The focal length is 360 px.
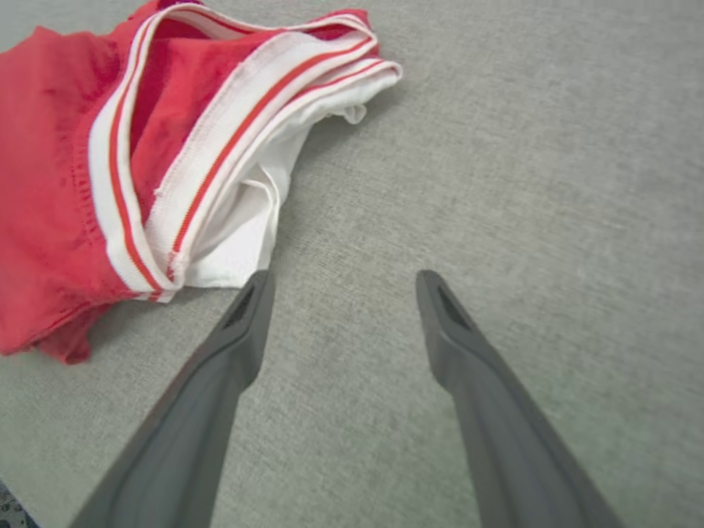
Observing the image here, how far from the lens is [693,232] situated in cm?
13.2

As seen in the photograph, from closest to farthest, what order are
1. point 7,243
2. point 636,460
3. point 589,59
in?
point 636,460, point 7,243, point 589,59

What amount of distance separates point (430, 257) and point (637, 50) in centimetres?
14.8

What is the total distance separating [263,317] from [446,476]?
0.085 m

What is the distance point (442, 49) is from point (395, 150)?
0.222 ft

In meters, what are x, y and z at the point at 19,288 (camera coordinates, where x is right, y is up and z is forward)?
(-0.129, -0.010, 0.131)

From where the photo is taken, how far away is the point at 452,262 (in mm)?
141

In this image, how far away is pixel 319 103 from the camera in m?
0.146

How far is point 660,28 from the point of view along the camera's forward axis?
0.172 meters

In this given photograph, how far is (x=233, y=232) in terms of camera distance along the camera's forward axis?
5.73 inches

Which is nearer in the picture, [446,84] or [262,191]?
[262,191]

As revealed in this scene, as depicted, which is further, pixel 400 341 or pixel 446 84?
pixel 446 84

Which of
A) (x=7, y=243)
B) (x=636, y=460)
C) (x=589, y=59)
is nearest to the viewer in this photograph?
(x=636, y=460)

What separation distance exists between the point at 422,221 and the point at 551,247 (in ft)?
0.163

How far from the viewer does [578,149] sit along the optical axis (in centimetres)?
15.1

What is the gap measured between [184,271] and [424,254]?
0.096 m

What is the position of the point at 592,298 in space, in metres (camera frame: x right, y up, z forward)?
(0.086, -0.012, 0.129)

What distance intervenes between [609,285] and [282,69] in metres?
0.147

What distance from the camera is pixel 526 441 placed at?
0.210 feet

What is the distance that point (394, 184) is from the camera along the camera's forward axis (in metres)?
0.157

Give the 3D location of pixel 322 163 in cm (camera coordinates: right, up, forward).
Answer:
(-1.4, 4.7, 16.6)

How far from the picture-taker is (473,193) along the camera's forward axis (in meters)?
0.150

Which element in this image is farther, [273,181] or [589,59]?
[589,59]
